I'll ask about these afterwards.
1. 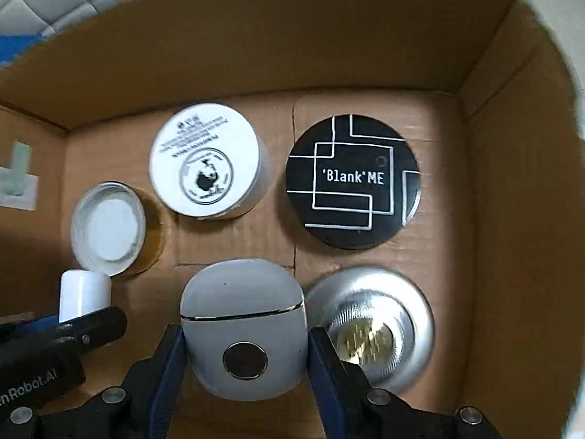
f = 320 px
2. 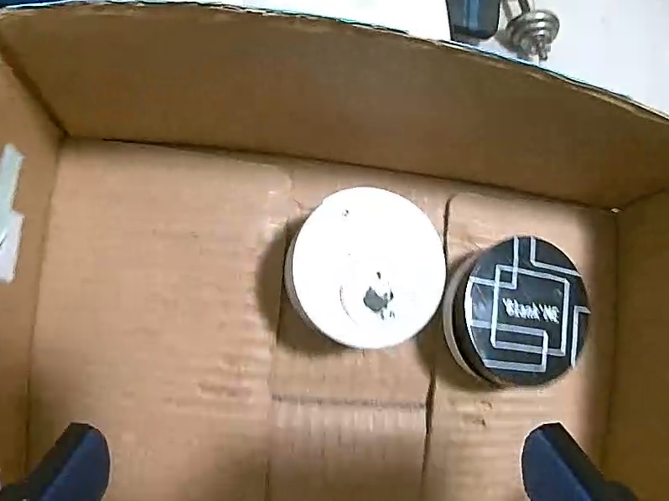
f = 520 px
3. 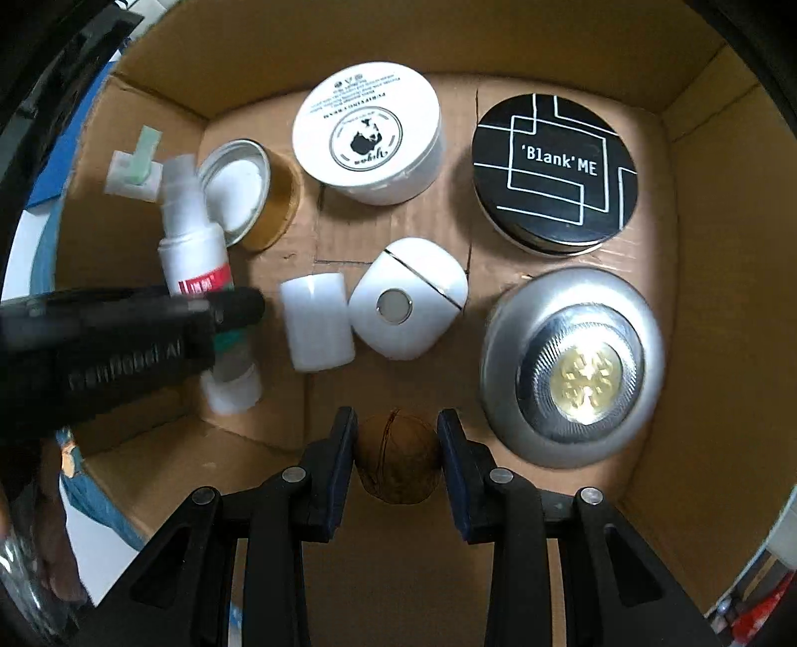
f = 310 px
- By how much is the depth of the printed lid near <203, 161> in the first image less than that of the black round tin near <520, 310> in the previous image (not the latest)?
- 70 mm.
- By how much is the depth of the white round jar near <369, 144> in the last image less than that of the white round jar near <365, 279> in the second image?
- 128 mm.
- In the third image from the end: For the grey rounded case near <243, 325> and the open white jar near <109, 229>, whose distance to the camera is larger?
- The open white jar.
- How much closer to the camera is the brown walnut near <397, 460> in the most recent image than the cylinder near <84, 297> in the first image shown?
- 66 mm.
